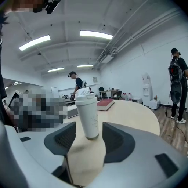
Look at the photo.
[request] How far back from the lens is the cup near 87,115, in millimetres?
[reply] ~193 millimetres
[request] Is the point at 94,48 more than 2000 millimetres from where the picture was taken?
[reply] yep
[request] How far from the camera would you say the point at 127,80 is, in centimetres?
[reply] ~288.7 centimetres
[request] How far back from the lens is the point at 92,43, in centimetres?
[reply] ~243.4 centimetres
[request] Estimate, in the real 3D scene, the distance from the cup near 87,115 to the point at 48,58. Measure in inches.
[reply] ~173.8 inches
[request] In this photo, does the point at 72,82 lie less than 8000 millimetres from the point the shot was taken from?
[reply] yep
